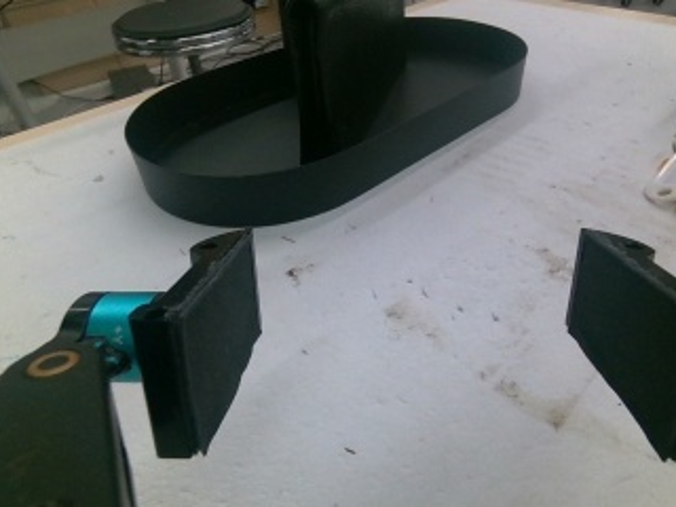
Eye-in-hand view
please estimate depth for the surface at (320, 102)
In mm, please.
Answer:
226 mm
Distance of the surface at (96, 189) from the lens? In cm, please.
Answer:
27.8 cm
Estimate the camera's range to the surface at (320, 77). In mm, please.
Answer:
218 mm
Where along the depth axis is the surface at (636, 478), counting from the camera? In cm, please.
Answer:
12.6 cm
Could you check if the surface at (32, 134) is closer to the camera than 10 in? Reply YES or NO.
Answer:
NO
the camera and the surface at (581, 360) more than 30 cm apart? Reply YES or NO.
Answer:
NO
